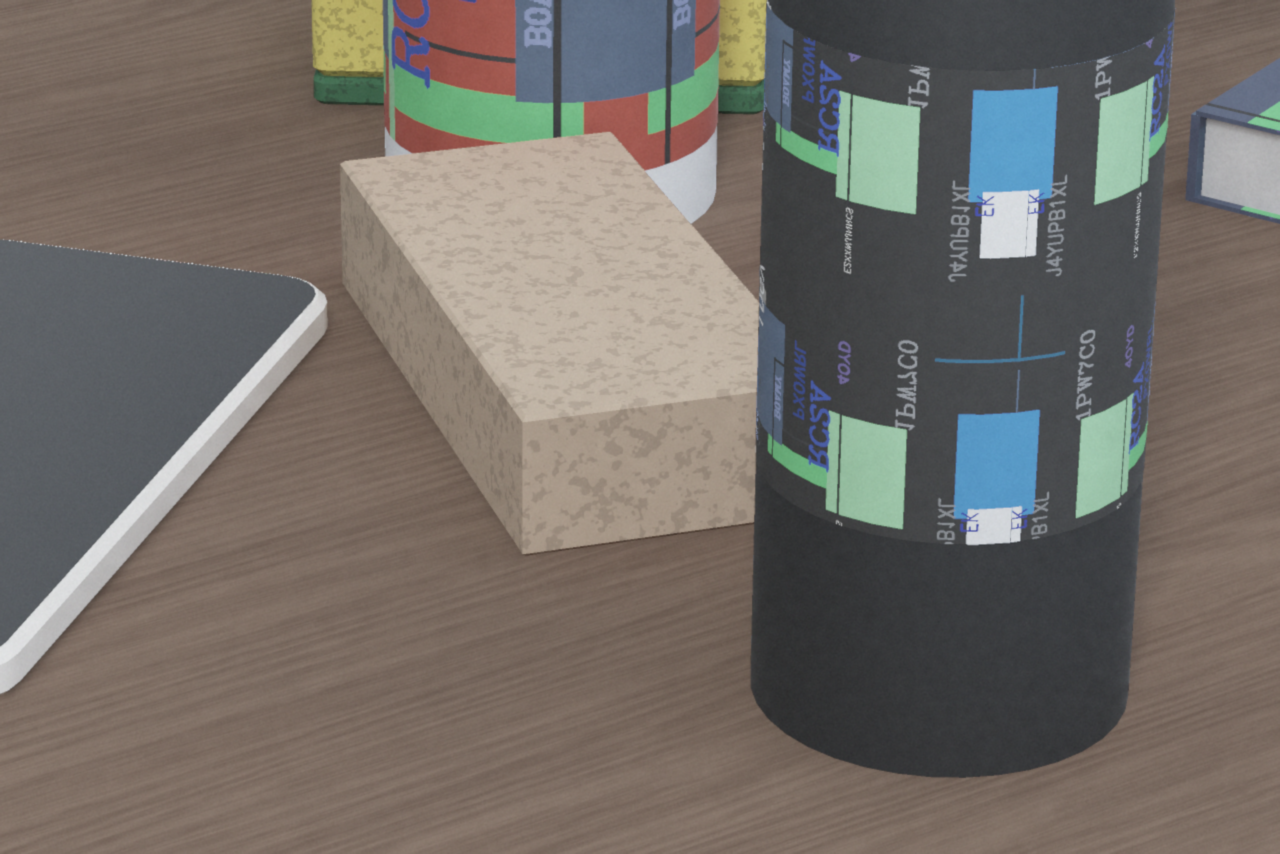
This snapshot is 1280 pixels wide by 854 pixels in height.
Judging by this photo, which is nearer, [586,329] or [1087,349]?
[1087,349]

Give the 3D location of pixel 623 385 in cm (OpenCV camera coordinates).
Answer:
(-0.3, -0.7, 73.2)

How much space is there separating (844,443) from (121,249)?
0.24 meters

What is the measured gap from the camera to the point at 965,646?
2.154 ft

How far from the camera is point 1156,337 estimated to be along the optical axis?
81.5cm

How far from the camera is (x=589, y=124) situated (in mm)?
838

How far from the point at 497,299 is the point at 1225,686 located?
15.1 cm

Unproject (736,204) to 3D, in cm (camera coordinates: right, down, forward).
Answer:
(1.9, -4.4, 87.2)

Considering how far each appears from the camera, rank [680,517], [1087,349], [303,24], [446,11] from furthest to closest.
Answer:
1. [303,24]
2. [446,11]
3. [680,517]
4. [1087,349]

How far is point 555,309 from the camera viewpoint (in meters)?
0.76

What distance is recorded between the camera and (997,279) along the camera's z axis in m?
0.63

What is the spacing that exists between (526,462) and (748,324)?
0.05 meters

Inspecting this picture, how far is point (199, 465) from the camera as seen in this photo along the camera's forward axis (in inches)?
29.67

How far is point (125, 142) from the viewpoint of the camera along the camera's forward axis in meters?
0.90

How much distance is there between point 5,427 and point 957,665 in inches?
7.44

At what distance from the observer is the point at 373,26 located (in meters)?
0.91

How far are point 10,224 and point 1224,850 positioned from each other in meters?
0.32

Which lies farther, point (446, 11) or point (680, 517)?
point (446, 11)

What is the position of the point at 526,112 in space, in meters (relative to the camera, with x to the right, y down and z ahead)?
(-0.022, -0.060, 0.836)

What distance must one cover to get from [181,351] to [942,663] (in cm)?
18.7

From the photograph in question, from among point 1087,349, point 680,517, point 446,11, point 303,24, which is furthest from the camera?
point 303,24

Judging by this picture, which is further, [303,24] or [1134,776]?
[303,24]

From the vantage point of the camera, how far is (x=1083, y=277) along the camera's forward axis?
0.64m
